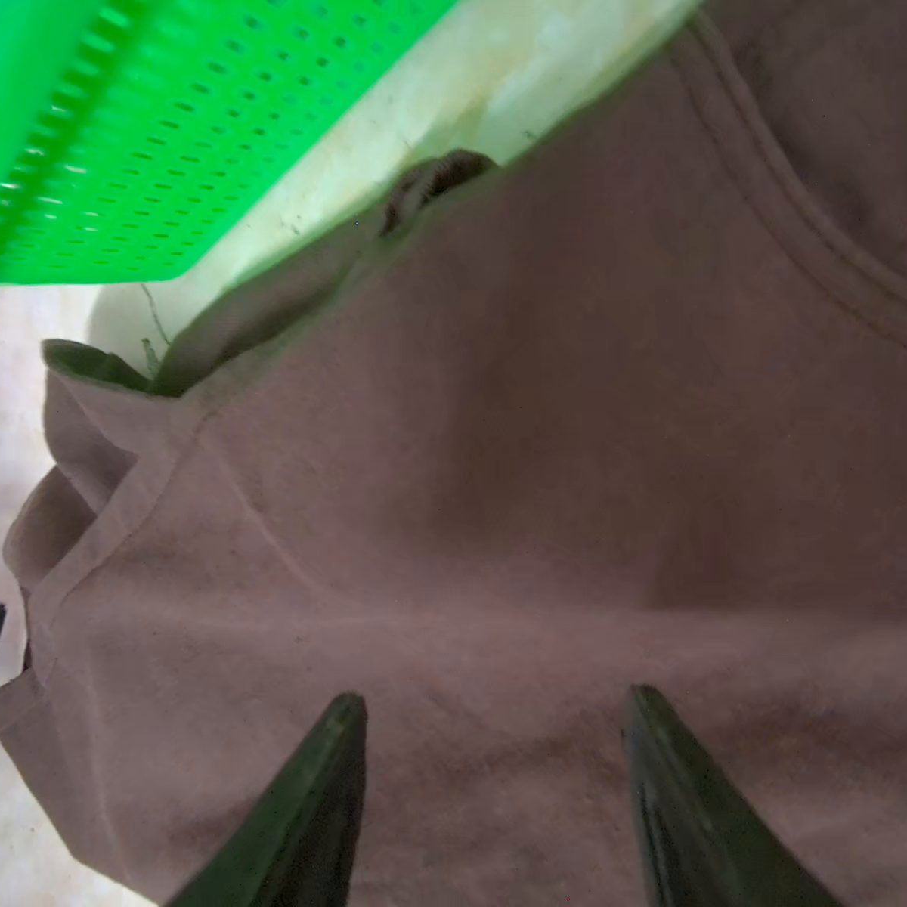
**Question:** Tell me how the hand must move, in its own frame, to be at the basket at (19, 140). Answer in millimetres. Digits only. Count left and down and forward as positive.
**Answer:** +106, -95, +67

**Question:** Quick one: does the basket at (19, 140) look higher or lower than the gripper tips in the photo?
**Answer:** Higher

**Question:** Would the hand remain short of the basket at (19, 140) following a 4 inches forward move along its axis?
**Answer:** No

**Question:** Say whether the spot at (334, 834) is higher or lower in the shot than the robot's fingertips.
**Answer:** Lower

